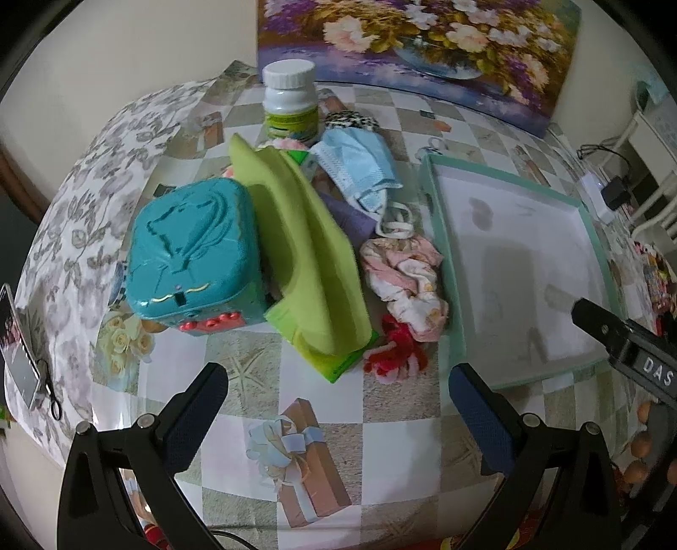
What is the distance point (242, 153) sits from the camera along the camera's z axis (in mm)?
161

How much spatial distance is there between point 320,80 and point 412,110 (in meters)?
0.169

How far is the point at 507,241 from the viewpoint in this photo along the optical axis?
23.7 cm

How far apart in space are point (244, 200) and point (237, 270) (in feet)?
0.150

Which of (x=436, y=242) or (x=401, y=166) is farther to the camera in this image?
(x=401, y=166)

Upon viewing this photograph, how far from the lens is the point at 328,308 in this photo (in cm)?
16.1

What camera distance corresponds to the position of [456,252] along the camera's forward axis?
22.6 cm

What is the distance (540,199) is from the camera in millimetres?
266

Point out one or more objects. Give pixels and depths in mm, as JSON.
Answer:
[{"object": "desk", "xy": [394, 427], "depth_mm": 171}, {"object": "pill bottle", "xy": [290, 100], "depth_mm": 197}, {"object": "red yarn tuft", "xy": [396, 349], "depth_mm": 172}]

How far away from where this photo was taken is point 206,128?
0.901 feet

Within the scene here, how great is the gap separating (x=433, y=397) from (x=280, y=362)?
0.121 metres

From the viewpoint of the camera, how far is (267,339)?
0.191 meters

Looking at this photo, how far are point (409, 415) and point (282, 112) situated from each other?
29.2 centimetres

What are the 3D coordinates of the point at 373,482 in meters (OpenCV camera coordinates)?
(0.027, 0.142, 0.152)

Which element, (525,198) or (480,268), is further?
(525,198)

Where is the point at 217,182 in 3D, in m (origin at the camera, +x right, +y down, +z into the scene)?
(-0.072, -0.065, 0.135)

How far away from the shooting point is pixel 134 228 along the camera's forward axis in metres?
0.121

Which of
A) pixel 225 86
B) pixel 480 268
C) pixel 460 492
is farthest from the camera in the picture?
pixel 225 86
